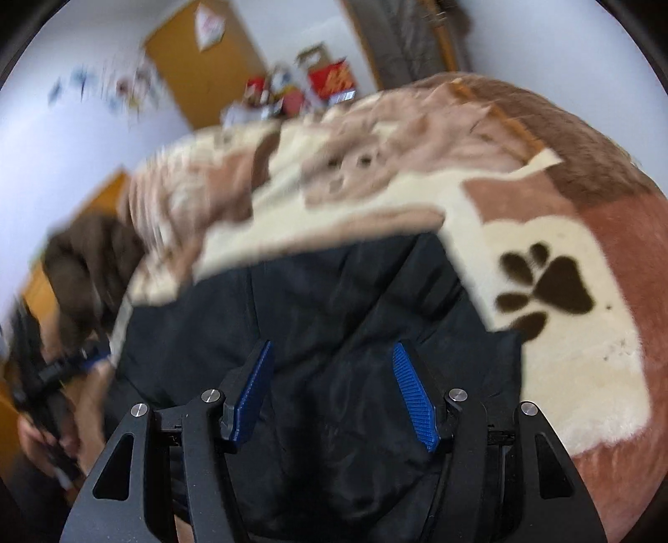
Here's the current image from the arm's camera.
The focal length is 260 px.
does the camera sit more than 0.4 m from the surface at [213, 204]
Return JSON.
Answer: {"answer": true}
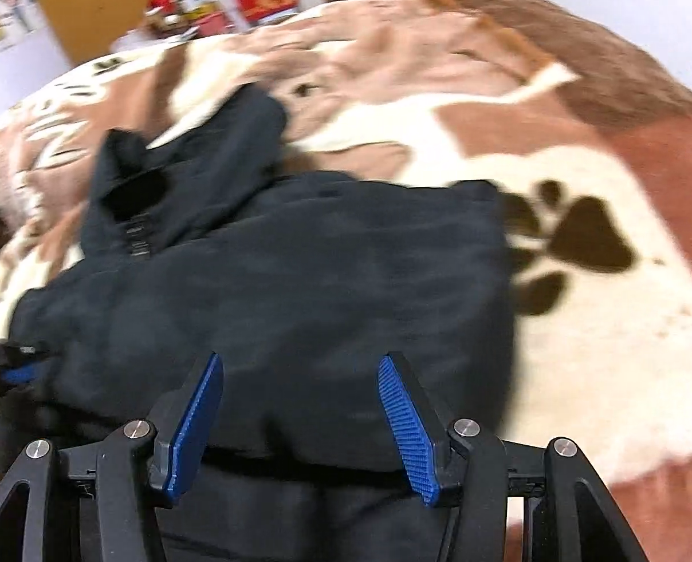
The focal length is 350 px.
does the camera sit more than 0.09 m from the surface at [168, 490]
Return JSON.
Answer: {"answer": false}
